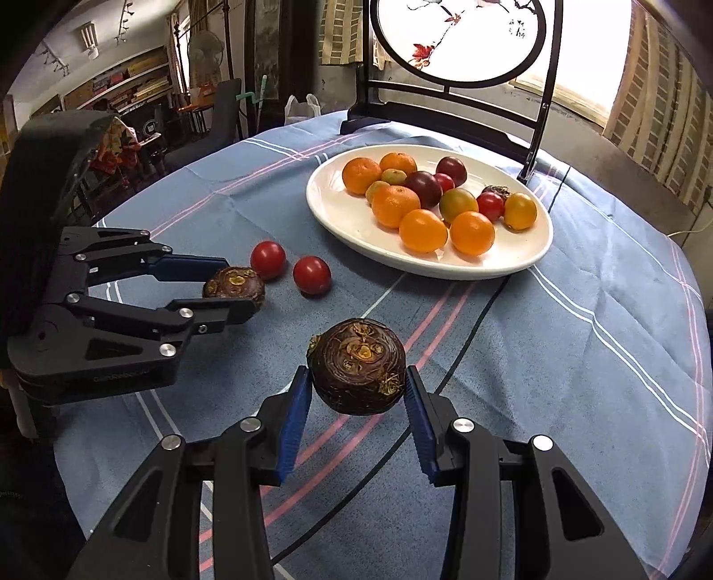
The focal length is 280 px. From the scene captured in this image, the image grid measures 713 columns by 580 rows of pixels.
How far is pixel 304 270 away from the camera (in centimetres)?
19.2

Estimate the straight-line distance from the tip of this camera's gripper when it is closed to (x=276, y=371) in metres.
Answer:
0.064

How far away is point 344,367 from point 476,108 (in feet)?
1.493

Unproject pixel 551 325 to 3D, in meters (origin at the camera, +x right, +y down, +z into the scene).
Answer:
(0.159, 0.017, 0.185)

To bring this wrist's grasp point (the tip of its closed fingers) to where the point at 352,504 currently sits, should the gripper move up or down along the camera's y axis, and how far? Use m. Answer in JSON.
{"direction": "down", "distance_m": 0.068}

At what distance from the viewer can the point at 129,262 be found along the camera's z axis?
12.3 centimetres

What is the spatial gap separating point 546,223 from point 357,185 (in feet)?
0.659

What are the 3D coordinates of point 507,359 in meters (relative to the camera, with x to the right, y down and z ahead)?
(0.101, 0.038, 0.163)

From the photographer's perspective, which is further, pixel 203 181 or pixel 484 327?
pixel 203 181

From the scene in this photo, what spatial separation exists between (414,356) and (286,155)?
0.364 m

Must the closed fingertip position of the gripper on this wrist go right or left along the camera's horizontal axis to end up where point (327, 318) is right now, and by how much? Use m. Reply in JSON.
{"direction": "left", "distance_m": 0.022}

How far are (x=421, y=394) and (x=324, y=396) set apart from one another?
0.042 m

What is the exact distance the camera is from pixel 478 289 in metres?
0.201

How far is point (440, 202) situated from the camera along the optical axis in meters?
0.243

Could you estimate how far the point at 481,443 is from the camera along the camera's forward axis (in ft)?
0.211

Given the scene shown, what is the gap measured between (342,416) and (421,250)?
13.8 cm

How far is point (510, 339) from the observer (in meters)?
0.176

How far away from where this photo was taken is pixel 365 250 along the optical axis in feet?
0.623

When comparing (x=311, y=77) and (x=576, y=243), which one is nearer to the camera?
(x=576, y=243)

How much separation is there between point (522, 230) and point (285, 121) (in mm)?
1276

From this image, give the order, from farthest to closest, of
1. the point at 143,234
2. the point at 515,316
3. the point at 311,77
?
the point at 311,77, the point at 515,316, the point at 143,234

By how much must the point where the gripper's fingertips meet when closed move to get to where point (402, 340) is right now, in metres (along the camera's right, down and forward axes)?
(0.028, -0.012, 0.052)

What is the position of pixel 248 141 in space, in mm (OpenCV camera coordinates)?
(-205, -305, 421)

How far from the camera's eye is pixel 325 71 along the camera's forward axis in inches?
46.36

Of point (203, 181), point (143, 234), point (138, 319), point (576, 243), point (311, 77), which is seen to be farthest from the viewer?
point (311, 77)

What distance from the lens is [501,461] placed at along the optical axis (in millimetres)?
62

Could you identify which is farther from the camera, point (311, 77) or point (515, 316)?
point (311, 77)
